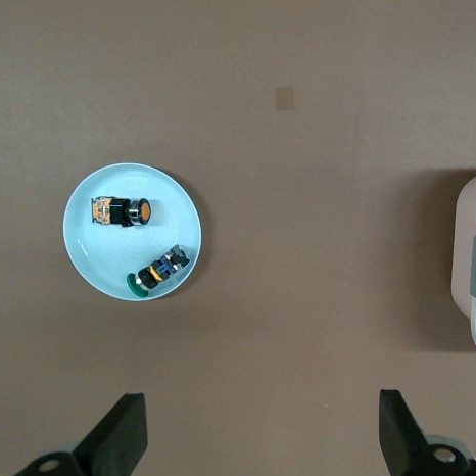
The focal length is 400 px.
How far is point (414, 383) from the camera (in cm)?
57.0
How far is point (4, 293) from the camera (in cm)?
55.8
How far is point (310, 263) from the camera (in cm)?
54.5
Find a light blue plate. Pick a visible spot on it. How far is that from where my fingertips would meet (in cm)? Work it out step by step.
Where the fingertips would meet: pixel (265, 399), depth ≈ 16.4 cm
Light blue plate: pixel (104, 252), depth ≈ 54.2 cm
Ahead = object depth − fingertip depth = 54.2 − 16.4 = 37.8 cm
Right of the fingertips ≈ -24.5 cm
Down from the fingertips ≈ -5.8 cm
Distance = √(ahead² + right² + down²) = √(37.8² + (-24.5)² + (-5.8)²) = 45.4 cm
